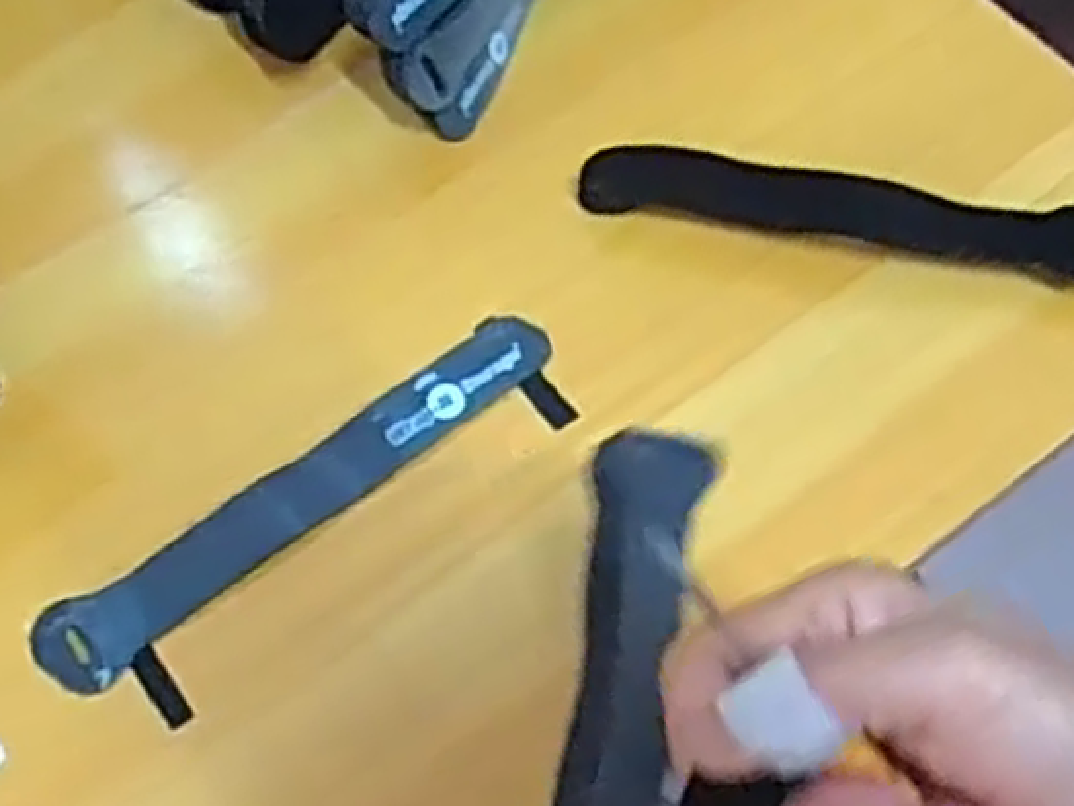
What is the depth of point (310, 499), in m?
0.47
